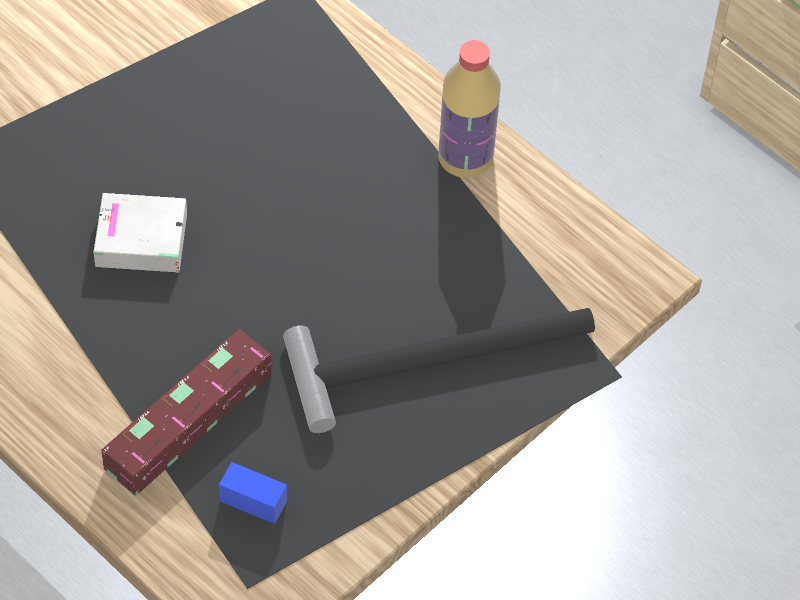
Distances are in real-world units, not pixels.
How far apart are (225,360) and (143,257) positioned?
15.8 centimetres

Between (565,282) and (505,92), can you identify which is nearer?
(565,282)

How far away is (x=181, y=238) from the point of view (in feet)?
8.430

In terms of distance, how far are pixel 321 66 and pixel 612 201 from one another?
942 millimetres

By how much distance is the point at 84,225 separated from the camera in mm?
2601

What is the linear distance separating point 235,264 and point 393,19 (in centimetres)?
123.5

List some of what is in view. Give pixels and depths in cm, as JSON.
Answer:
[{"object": "block", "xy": [253, 492], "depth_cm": 239.9}, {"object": "box", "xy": [186, 412], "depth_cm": 243.8}]

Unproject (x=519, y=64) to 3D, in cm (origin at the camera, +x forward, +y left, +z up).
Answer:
(370.6, -17.5, 34.5)

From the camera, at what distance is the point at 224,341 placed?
2.483 metres

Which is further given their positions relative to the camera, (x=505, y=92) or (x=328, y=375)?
(x=505, y=92)

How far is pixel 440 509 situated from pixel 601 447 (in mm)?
949

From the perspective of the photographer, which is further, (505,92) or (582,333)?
(505,92)

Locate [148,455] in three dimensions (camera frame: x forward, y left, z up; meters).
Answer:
(2.411, 0.240, -0.148)

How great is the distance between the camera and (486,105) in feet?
8.369

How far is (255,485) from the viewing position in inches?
94.60

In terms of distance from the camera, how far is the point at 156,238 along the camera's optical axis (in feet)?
8.401

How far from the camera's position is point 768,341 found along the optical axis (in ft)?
11.336

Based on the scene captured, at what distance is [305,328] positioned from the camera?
2.513 m
